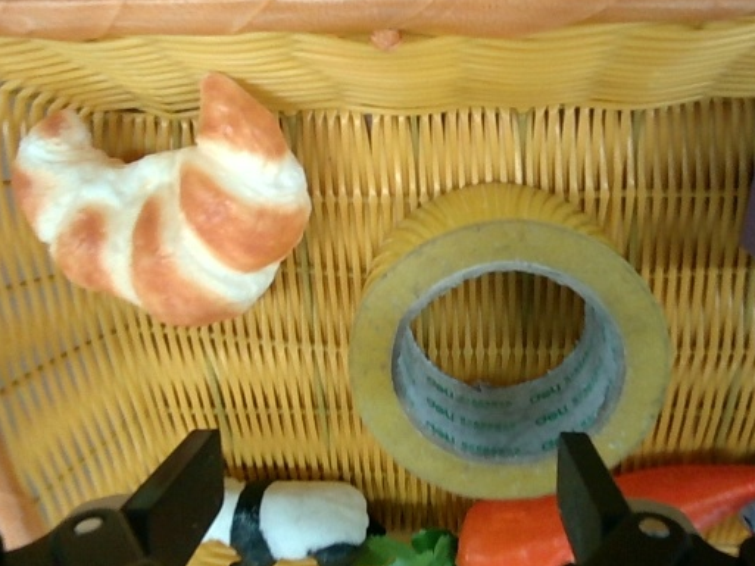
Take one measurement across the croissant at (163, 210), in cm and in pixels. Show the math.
Actual size ≈ 9.5 cm
Edges: (41, 239), (304, 177)
Apparent size = sqrt((304 - 41)^2 + (239 - 177)^2) = 270 px
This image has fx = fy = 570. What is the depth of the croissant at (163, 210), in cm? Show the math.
Distance = focal length * actual size / apparent size = 570 * 9.5 / 270 = 20.1 cm
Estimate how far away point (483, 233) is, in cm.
18.1
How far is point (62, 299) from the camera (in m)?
0.225
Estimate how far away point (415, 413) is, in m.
0.213
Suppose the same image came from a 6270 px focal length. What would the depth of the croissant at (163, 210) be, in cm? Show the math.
Distance = focal length * actual size / apparent size = 6270 * 9.5 / 270 = 220.6 cm
